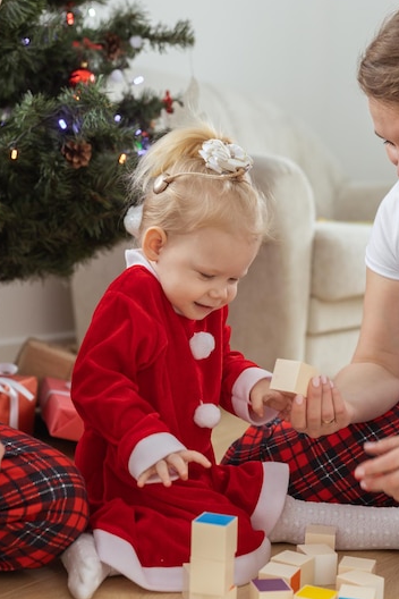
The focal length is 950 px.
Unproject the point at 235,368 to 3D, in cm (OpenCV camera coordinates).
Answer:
(6, 11, 158)

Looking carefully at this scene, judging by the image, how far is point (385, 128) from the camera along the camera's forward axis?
1.36 m

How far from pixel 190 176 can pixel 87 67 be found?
711 millimetres

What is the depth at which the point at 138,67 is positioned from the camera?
116 inches

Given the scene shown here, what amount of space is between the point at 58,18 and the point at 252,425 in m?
0.96

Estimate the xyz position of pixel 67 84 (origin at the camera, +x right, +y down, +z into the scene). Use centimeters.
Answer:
(-28, -46, 204)

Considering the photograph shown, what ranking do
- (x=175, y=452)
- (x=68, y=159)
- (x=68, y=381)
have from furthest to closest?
1. (x=68, y=381)
2. (x=68, y=159)
3. (x=175, y=452)

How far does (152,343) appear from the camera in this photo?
1.41m

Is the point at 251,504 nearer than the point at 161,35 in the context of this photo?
Yes

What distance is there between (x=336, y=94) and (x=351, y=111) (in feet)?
0.37

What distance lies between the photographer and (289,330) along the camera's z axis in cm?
259

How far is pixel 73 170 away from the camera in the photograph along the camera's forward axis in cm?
193

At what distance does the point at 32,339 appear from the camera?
2.48 metres

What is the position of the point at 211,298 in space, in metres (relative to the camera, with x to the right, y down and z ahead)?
(0.02, 0.00, 1.44)

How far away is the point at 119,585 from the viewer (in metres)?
1.37

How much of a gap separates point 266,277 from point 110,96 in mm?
702

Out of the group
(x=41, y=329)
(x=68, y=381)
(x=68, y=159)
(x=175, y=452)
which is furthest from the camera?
(x=41, y=329)

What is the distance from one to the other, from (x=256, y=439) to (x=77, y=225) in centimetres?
65

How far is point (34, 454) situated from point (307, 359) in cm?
142

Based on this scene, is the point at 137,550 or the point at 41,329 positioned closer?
the point at 137,550

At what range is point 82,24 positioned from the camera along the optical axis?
209 cm

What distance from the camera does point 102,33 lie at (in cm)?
210
